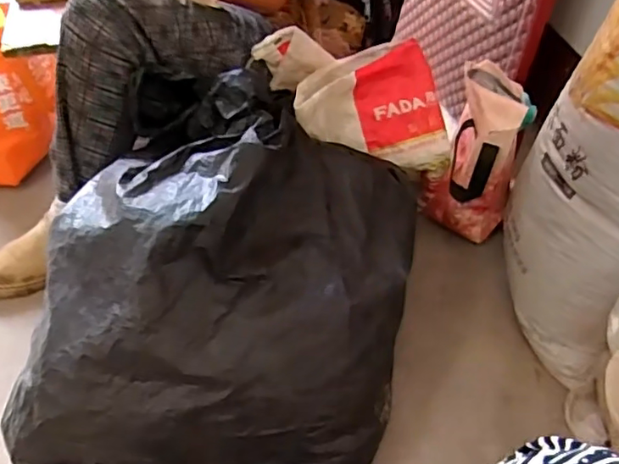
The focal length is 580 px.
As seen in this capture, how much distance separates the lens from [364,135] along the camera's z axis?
0.937 meters

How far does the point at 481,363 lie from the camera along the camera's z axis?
891mm

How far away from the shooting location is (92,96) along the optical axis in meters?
0.814

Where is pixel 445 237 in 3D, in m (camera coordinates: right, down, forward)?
(0.259, 0.010, 1.097)

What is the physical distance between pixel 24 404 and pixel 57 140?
0.393 m

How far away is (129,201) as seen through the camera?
631 mm

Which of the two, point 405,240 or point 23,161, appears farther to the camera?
point 23,161

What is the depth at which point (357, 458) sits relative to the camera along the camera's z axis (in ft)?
2.193

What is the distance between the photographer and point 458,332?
3.105 ft

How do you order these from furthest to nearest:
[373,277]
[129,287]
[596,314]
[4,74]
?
[4,74]
[596,314]
[373,277]
[129,287]

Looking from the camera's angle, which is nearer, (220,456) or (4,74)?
(220,456)

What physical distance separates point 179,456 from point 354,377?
209 mm

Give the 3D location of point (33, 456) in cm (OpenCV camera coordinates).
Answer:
(-31.0, 25.3, 64.6)

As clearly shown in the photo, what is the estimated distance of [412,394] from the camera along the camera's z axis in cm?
85.9

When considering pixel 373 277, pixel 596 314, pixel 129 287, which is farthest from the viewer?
pixel 596 314

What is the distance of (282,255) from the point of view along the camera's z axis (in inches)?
26.80

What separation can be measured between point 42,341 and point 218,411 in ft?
0.718

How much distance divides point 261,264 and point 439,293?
45.1 centimetres

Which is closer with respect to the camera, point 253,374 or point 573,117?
point 253,374

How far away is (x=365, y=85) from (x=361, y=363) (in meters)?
0.450

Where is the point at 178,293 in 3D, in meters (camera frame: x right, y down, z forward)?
(-0.141, 0.066, 0.621)

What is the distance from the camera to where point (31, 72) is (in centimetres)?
108.7

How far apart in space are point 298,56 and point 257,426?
55.6cm
